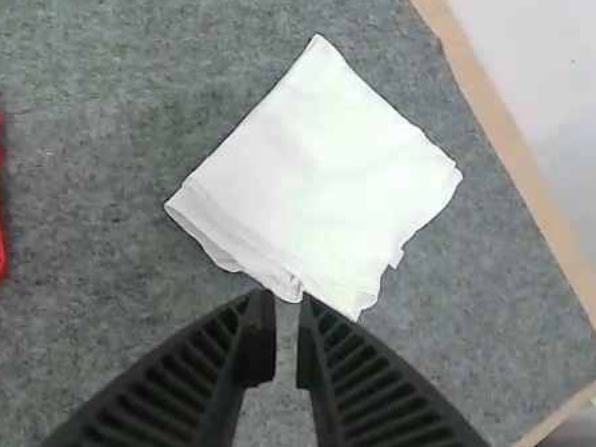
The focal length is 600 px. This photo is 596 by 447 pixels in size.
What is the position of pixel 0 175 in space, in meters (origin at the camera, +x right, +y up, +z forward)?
(-0.163, 0.027, 0.337)

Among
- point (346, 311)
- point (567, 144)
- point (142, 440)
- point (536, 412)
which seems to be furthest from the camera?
point (567, 144)

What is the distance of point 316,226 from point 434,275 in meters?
0.102

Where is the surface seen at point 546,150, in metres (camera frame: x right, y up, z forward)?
(0.215, 0.064, 0.515)

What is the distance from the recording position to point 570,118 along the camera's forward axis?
1.603 ft

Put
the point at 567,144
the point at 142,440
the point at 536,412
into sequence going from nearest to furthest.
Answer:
the point at 142,440 < the point at 536,412 < the point at 567,144

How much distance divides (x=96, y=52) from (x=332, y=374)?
335mm

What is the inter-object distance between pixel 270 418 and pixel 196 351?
0.249 metres

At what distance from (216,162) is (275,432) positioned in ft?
0.538

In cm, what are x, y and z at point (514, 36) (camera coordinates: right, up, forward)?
(18.2, 15.8, 50.1)

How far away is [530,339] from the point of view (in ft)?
1.445

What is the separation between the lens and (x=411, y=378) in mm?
103

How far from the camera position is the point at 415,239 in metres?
0.430

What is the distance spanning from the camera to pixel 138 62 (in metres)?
0.391

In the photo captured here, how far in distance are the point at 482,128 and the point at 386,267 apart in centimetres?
17.3

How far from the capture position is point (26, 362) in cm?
30.9

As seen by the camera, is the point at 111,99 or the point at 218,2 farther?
the point at 218,2

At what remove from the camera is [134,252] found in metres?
0.350

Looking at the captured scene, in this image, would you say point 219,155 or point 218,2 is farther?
point 218,2

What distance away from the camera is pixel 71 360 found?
31.7 cm

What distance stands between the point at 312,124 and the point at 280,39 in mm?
77

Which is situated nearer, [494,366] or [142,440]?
[142,440]

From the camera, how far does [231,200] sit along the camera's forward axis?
36.9cm
